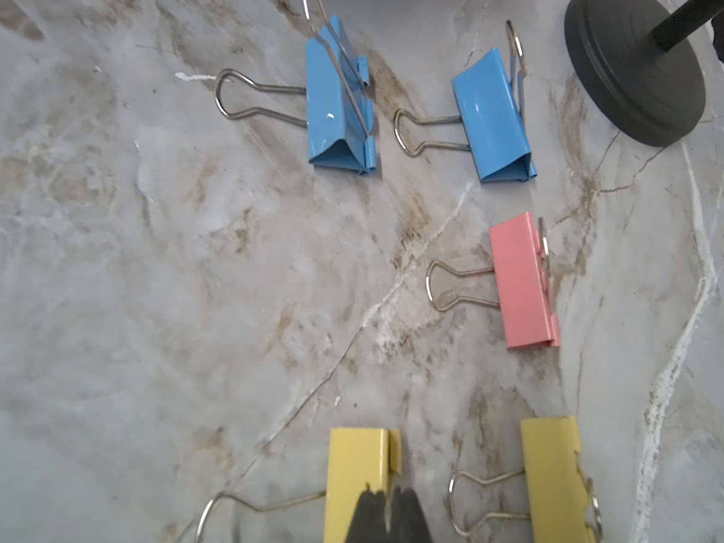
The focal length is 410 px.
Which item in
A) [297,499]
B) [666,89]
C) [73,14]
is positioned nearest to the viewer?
[297,499]

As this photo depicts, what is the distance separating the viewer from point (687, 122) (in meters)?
0.25

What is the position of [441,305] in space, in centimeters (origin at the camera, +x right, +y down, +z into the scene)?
(3.3, 1.3, 16.6)

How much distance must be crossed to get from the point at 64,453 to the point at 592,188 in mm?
248

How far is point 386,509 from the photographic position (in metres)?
0.10

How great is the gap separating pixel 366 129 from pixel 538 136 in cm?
10.8

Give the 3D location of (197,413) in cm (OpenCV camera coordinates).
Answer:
(-4.8, 3.9, 12.6)

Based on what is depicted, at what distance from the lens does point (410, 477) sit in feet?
0.46

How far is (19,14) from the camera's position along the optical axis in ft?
0.47

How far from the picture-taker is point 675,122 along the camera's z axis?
0.24m

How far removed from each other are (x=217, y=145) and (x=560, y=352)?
16.3 cm

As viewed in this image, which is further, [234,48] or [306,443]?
[234,48]

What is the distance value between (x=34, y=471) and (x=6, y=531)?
1.3 cm

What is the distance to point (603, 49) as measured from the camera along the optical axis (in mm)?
236

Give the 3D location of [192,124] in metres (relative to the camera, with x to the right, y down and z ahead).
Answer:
(-0.059, -0.049, 0.151)

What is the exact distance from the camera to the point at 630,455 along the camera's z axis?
177mm

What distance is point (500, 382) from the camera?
0.17 metres

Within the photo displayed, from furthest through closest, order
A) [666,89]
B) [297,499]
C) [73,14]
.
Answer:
[666,89]
[73,14]
[297,499]

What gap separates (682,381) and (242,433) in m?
0.22

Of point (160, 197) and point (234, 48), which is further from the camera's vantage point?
point (234, 48)

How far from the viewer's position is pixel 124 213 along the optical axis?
135 mm

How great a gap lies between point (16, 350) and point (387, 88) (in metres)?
0.16

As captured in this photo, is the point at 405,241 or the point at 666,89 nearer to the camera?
the point at 405,241
